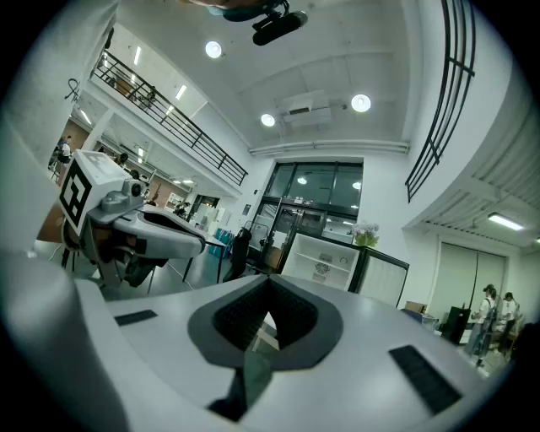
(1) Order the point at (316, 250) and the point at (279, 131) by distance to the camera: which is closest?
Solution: point at (316, 250)
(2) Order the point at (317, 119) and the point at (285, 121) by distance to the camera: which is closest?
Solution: point at (317, 119)
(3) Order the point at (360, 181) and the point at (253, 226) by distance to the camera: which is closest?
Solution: point at (360, 181)
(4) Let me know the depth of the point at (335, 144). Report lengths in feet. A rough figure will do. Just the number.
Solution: 12
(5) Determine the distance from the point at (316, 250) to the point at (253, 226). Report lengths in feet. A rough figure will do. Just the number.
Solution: 13
